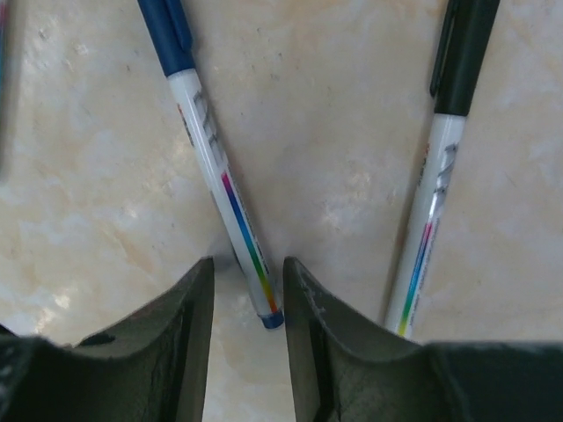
3 inches: is the surface at <84, 68> farther than that from the camera? (Y/N)
Answer:
Y
7 inches: is the surface at <559, 92> farther than that from the camera? (Y/N)
Answer:
N
10 inches: is the surface at <268, 284> farther than that from the camera? (Y/N)
Answer:
N
3 inches: is the surface at <346, 19> farther than that from the camera? (Y/N)
Answer:
Y
10 inches: is the surface at <329, 130> farther than that from the camera? (Y/N)
Answer:
N
3 inches: is the surface at <137, 389> farther than that from the camera? (Y/N)
Answer:
N
Distance from the surface at <84, 68> to the surface at <517, 369>? Report lengths in inches. Use a full sentence.
Answer:
The actual distance between the surface at <517, 369> and the surface at <84, 68> is close to 6 inches.
